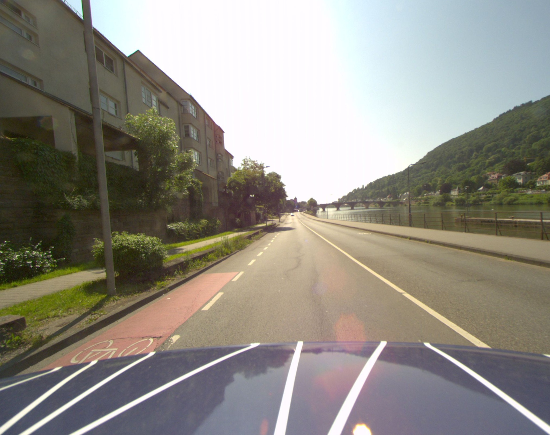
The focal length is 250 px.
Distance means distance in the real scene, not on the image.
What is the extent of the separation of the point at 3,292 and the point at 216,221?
1774 cm

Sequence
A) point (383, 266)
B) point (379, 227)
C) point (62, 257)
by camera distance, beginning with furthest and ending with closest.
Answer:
point (379, 227), point (62, 257), point (383, 266)

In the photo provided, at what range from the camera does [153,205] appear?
13587mm

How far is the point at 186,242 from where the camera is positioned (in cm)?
1722

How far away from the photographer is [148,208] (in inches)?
513

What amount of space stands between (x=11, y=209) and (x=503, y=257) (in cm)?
1483

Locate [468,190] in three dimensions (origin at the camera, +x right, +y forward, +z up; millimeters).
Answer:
(52664, 61565, 7267)

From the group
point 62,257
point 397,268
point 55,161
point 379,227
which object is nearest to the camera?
point 397,268

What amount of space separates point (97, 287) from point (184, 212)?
1367 cm

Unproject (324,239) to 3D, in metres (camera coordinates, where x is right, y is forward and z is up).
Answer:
(3.46, 16.49, -1.49)

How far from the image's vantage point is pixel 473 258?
784cm

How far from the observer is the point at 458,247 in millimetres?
9256

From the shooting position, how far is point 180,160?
571 inches

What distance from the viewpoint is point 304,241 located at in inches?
639

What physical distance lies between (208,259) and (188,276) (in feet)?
6.41

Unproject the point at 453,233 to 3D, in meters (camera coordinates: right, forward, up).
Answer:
(10.53, 13.43, -0.92)

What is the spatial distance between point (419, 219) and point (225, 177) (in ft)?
95.2

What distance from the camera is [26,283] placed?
22.4 ft

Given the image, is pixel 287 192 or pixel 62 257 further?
pixel 287 192

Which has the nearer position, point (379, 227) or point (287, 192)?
point (379, 227)

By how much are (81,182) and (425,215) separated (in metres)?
18.5

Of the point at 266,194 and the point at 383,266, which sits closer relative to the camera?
the point at 383,266

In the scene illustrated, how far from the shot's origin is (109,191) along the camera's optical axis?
449 inches
